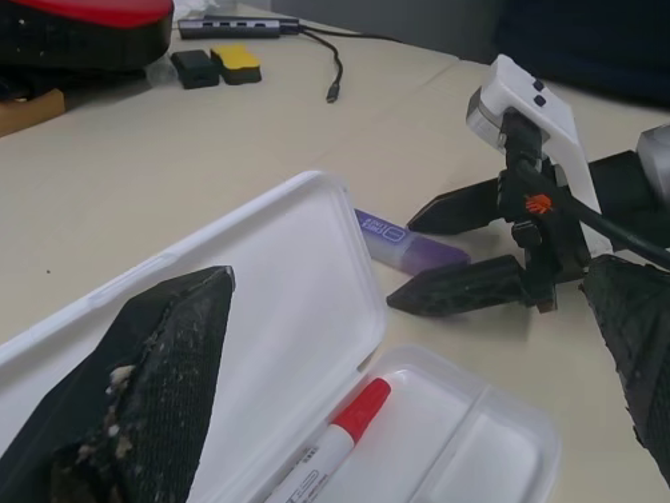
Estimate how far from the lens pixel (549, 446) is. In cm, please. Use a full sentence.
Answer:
Seen from the camera, pixel (549, 446) lies at a depth of 21.6cm.
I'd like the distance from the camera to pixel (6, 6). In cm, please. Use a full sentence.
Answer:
Seen from the camera, pixel (6, 6) lies at a depth of 38.3cm.
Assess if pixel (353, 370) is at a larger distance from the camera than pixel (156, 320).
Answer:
yes
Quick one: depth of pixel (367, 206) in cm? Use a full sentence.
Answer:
The distance between the lens and pixel (367, 206) is 35.7cm.
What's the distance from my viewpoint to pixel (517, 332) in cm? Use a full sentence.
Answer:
Pixel (517, 332) appears at a camera distance of 26.8cm.
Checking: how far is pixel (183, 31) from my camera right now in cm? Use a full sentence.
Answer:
Pixel (183, 31) appears at a camera distance of 61.6cm.
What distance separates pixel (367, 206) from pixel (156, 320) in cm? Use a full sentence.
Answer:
The direct distance between pixel (367, 206) and pixel (156, 320) works out to 28.9cm.
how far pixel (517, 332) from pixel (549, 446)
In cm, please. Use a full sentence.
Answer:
The segment joining pixel (517, 332) and pixel (549, 446) has a length of 6.6cm.
